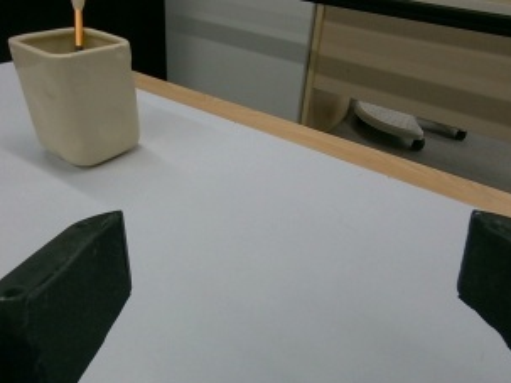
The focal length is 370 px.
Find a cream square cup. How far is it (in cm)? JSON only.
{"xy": [75, 81], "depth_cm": 30.0}
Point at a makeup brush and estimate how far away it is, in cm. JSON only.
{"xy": [80, 39], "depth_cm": 34.8}
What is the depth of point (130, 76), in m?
0.342
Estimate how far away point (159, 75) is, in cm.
164.7
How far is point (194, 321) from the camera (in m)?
0.225
